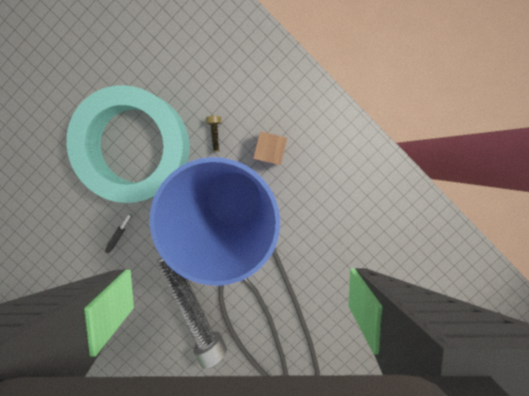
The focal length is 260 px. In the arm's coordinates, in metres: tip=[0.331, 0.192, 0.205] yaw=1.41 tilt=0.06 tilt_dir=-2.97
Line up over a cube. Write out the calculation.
Cube: at (270, 148)
Spot straight below the gripper: (256, 211)
Error right in the image ≈ 0.014 m
Error up in the image ≈ 0.065 m
Image right, in the arm's axes = (cos(yaw), sin(yaw)) = (cos(1.41), sin(1.41)) = (0.160, 0.987)
Image up, in the arm's axes = (-sin(yaw), cos(yaw)) = (-0.987, 0.160)
Move = error right * image right + error up * image up = 0.014 * (0.160, 0.987) + 0.065 * (-0.987, 0.160) = (-0.062, 0.024) m
Target = tip + move = (0.331, 0.192) + (-0.062, 0.024) = (0.269, 0.216) m
Distance to move = sqrt((-0.062)^2 + 0.024^2) = 0.066 m
Lined up before moving (within 0.02 m)? 0.066 >= 0.02, so no
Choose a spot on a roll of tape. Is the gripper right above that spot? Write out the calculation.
Roll of tape: at (92, 131)
Spot straight below the gripper: (256, 211)
Error right in the image ≈ -0.161 m
Error up in the image ≈ 0.082 m
Image right, in the arm's axes = (cos(yaw), sin(yaw)) = (cos(1.41), sin(1.41)) = (0.160, 0.987)
Image up, in the arm's axes = (-sin(yaw), cos(yaw)) = (-0.987, 0.160)
Move = error right * image right + error up * image up = -0.161 * (0.160, 0.987) + 0.082 * (-0.987, 0.160) = (-0.107, -0.146) m
Target = tip + move = (0.331, 0.192) + (-0.107, -0.146) = (0.224, 0.046) m
Distance to move = sqrt((-0.107)^2 + (-0.146)^2) = 0.181 m
Lined up (within 0.02 m)? 0.181 >= 0.02, so no
